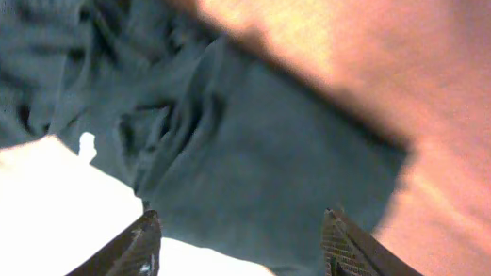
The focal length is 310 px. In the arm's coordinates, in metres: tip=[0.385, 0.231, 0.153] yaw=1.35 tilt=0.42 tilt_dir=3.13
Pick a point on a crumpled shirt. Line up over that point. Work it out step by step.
Crumpled shirt: at (222, 142)
Going straight down, the gripper lands at: (255, 170)
Gap right in the picture: about -0.022 m
Gap up in the picture: about 0.018 m
Picture right, in the arm's axes = (cos(yaw), sin(yaw)) = (cos(1.35), sin(1.35)) = (0.219, 0.976)
Picture up, in the arm's axes = (-sin(yaw), cos(yaw)) = (-0.976, 0.219)
Move = gap right * picture right + gap up * picture up = -0.022 * (0.219, 0.976) + 0.018 * (-0.976, 0.219) = (-0.022, -0.018) m
Target = tip + move = (0.385, 0.231) + (-0.022, -0.018) = (0.363, 0.213) m
Distance to move = sqrt((-0.022)^2 + (-0.018)^2) = 0.028 m
Lined up before moving (within 0.02 m)? 0.028 >= 0.02, so no
